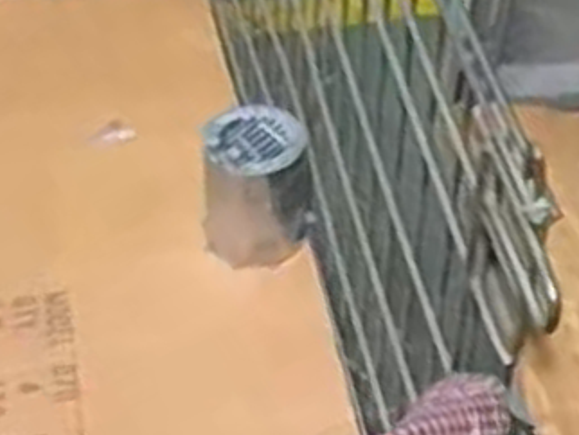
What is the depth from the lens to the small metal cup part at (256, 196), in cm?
114.0
